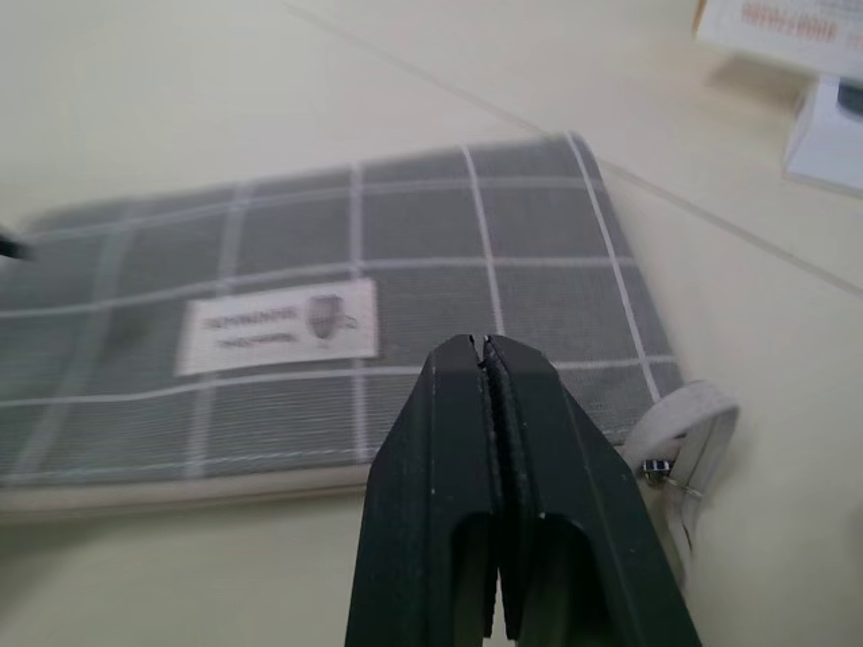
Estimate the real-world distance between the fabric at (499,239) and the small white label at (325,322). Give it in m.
~0.061 m
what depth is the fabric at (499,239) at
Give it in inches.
~6.7 in
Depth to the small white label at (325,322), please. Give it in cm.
~16.6 cm
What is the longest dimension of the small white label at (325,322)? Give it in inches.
~2.4 in
